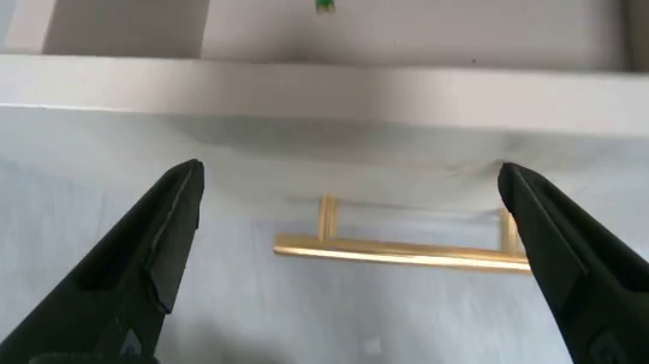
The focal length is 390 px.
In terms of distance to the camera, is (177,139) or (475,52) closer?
(177,139)

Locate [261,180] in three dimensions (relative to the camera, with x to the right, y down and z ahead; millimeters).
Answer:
(-33, -1, 203)

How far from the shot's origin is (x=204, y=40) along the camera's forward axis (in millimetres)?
310

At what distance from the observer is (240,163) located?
0.179 meters

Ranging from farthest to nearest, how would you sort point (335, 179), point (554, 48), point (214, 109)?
point (554, 48) → point (335, 179) → point (214, 109)

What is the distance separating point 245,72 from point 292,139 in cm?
3.0

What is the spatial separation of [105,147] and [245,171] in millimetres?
62

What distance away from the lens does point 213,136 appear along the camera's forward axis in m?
0.149

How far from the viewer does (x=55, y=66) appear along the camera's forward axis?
0.138 metres

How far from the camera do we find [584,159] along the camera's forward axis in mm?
137

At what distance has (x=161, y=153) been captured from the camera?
0.568ft

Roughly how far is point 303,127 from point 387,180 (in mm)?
64

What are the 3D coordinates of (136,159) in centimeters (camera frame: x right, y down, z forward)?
(-8.9, -1.1, 18.5)

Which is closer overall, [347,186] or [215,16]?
[347,186]

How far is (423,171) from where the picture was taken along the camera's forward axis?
6.54 inches

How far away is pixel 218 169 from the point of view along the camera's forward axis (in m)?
0.191

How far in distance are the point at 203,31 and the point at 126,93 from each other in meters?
0.198
